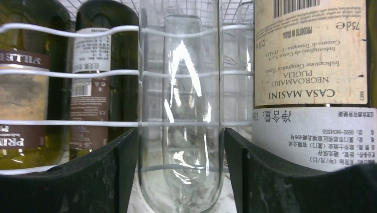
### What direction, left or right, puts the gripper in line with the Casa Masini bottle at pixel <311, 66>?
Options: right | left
right

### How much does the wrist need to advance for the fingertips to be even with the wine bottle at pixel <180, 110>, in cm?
2.0 cm

